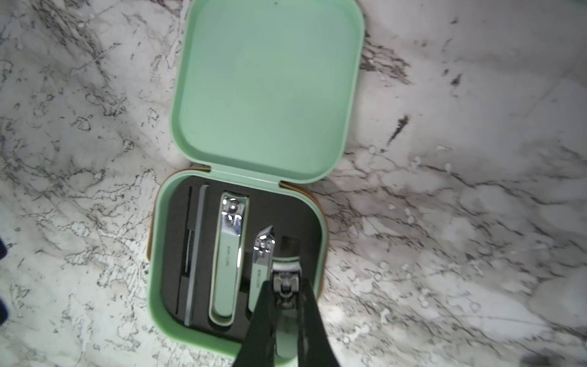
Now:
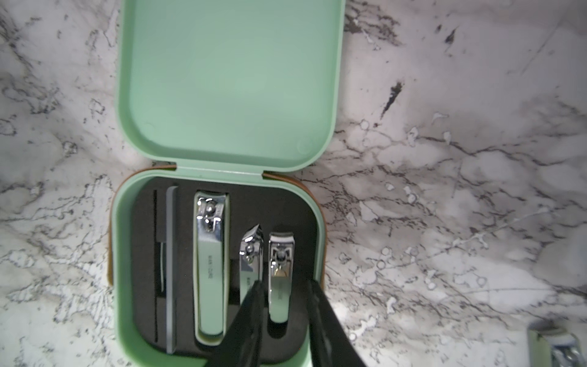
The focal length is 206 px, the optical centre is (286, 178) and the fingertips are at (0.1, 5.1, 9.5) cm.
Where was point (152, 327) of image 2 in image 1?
[174, 301]
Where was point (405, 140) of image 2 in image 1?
[409, 166]
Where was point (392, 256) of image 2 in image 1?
[388, 270]
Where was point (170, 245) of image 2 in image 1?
[198, 233]
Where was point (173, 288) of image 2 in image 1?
[196, 270]
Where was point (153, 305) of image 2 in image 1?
[177, 282]
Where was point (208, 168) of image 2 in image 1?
[235, 173]
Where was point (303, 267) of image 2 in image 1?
[306, 268]
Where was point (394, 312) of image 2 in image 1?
[387, 323]
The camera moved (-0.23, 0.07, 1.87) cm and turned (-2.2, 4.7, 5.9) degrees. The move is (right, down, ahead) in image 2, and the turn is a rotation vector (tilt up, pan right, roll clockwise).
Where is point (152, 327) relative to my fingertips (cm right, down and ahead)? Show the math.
In image 1: (174, 301)
Lens distortion: small
Without the rotation = (174, 301) rotated by (2.2, -4.7, -5.9) degrees = (168, 308)
Disparity in y = 308 - 327 = -19 px
Pixels from centre = 308 - 178 = 130 px
Depth = (focal length * move down - pixels from centre * move ahead) / disparity = (206 * 0.07 - 130 * 1.87) / (-19) = (14.42 - 243.1) / (-19) = -228.68 / (-19) = 12.0 cm
Right of the camera ≈ -7.8 cm
Down from the camera ≈ 8.1 cm
From the fingertips = (right, down, depth) - fingertips = (-7.8, 8.1, 12.0) - (0.1, 5.1, 9.5) = (-7.9, 3.0, 2.5) cm
Would closing now pinch that exact spot? no
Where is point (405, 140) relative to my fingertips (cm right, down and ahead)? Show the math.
In image 1: (409, 166)
Lens distortion: small
Without the rotation = (409, 166) rotated by (2.2, -4.7, -5.9) degrees = (385, 147)
Disparity in x = 385 - 405 = -20 px
Pixels from centre = 385 - 286 = 99 px
Depth = (focal length * move right - pixels from centre * move ahead) / disparity = (206 * (-0.23) - 99 * 1.87) / (-20) = (-47.38 - 185.13) / (-20) = -232.51 / (-20) = 11.6 cm
Right of the camera = (x - centre x) * depth / focal length = (405 - 286) * 11.6 / 206 = 6.7 cm
Down from the camera = (y - centre y) * depth / focal length = (140 - 178) * 11.6 / 206 = -2.1 cm
From the fingertips = (right, down, depth) - fingertips = (6.7, -2.1, 11.6) - (0.1, 5.1, 9.5) = (6.6, -7.2, 2.1) cm
Would closing now pinch that exact spot? no
